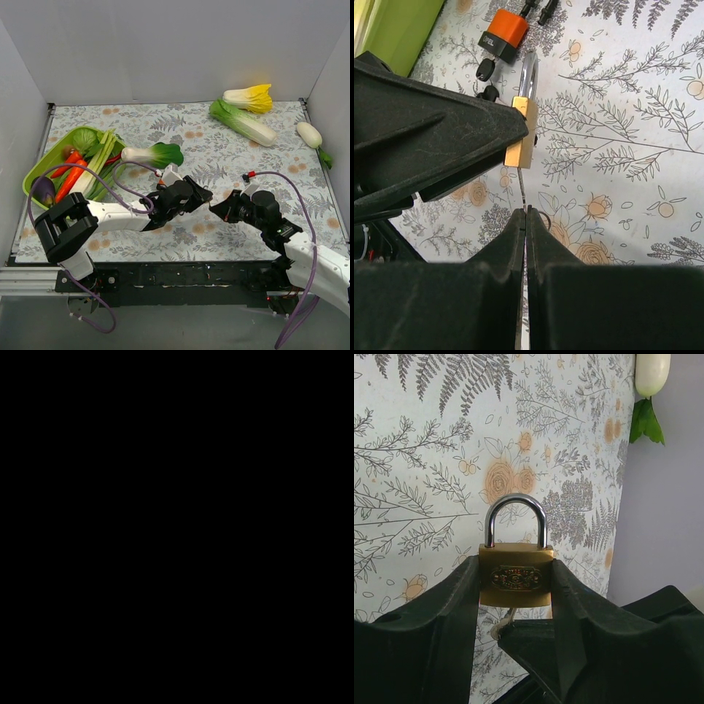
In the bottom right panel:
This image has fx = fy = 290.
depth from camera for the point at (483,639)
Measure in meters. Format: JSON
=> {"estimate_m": 0.062}
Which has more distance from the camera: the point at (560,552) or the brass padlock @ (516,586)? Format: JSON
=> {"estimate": "point at (560,552)"}
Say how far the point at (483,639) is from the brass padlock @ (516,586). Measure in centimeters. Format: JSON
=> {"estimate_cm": 7.5}
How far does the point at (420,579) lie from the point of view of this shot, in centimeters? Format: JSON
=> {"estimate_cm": 20.6}
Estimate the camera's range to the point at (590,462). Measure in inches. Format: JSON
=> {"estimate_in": 16.7}
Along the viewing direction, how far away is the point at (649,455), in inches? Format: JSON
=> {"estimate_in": 22.4}
